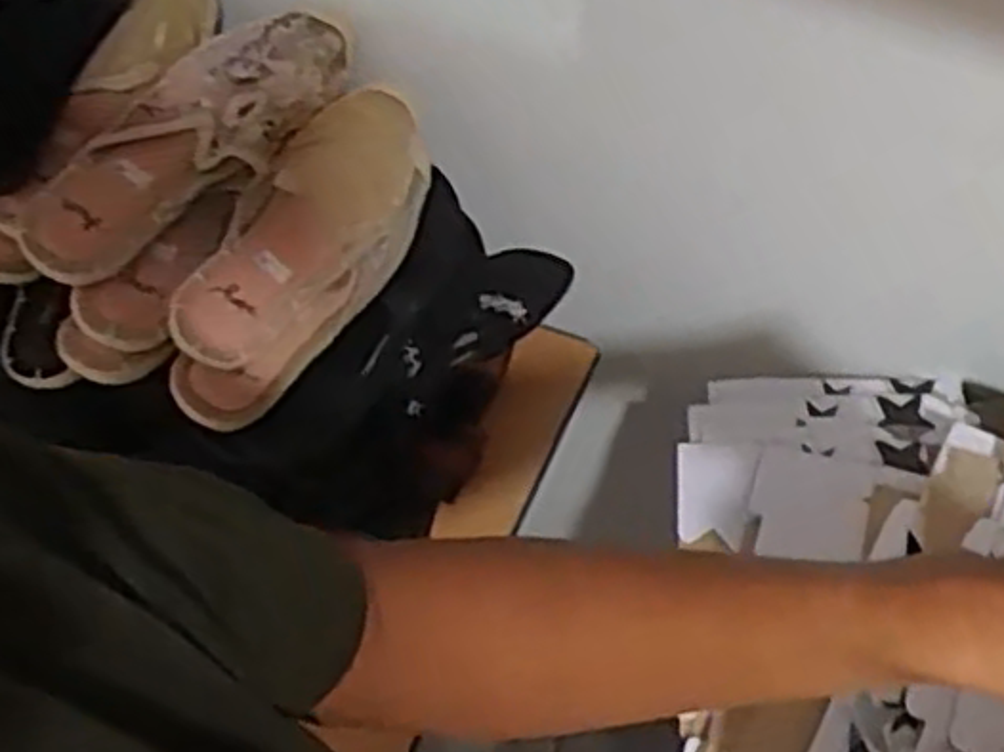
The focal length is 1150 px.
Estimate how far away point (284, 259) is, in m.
0.732
